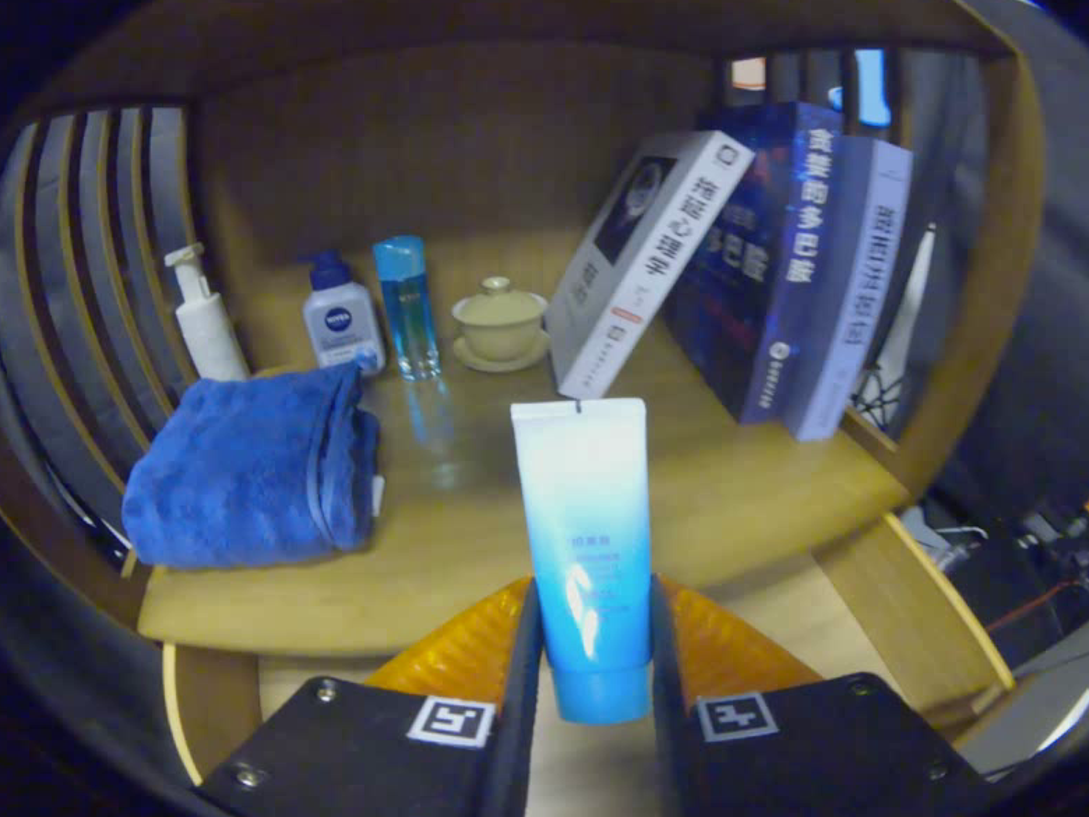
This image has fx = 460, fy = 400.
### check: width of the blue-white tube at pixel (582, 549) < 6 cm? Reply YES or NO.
YES.

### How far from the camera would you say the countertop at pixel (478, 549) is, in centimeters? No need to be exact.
24

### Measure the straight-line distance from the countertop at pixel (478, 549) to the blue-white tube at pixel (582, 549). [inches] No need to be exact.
6

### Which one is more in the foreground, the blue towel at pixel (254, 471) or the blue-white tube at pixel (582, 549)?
blue-white tube

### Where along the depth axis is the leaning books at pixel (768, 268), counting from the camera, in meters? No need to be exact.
0.28

